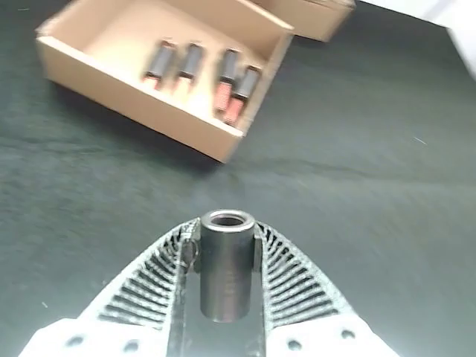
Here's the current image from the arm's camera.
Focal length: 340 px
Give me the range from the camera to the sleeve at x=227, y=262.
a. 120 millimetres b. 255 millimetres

a

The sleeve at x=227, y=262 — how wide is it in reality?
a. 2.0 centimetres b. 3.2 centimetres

a

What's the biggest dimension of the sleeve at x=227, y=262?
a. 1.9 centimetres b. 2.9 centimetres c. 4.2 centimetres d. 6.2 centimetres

c

